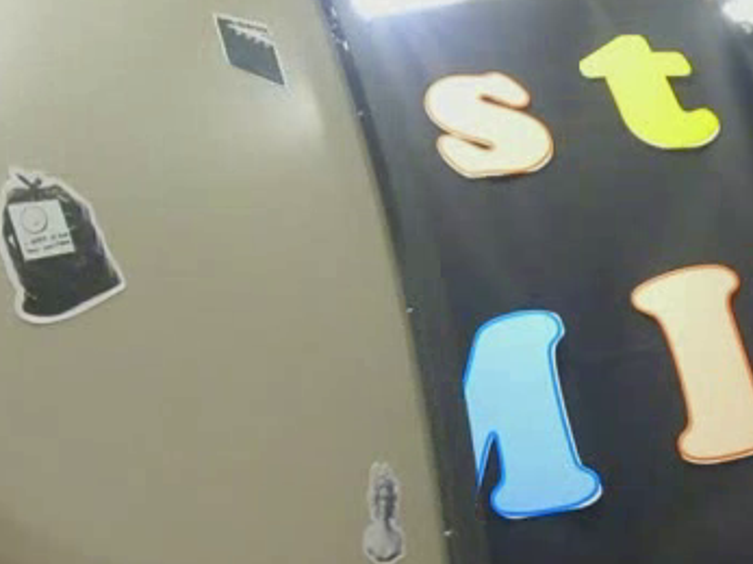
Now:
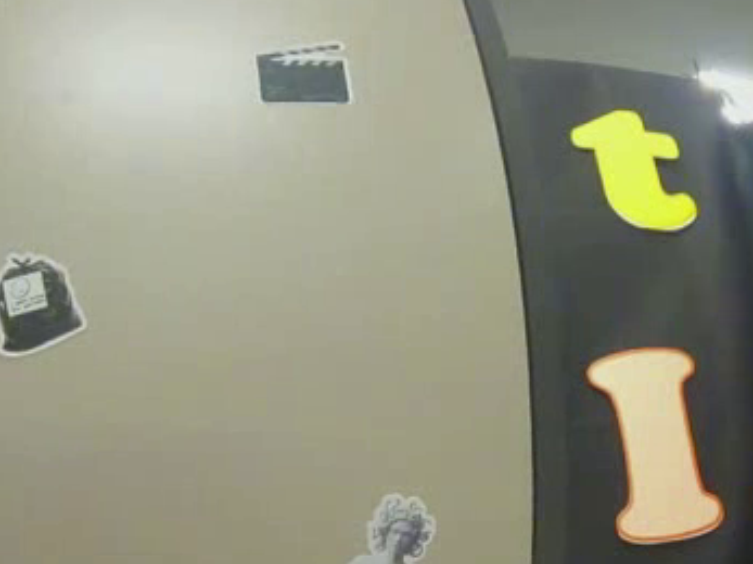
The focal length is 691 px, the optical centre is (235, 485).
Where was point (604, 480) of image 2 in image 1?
[661, 404]
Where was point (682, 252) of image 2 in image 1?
[711, 166]
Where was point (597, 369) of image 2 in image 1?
[641, 294]
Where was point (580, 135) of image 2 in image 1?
[589, 65]
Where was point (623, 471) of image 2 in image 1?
[679, 393]
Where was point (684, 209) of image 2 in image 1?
[706, 123]
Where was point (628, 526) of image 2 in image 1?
[690, 447]
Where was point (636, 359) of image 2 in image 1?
[679, 278]
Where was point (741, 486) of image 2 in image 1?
out of view
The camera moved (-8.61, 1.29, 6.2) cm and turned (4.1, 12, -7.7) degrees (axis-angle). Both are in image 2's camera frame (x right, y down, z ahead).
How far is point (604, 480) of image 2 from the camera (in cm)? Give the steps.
In image 1: (661, 404)
Lens distortion: too large to triangulate
Estimated depth ~ 76.3 cm
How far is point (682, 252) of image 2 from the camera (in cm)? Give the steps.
In image 1: (711, 166)
Lens distortion: too large to triangulate
Estimated depth ~ 80.5 cm
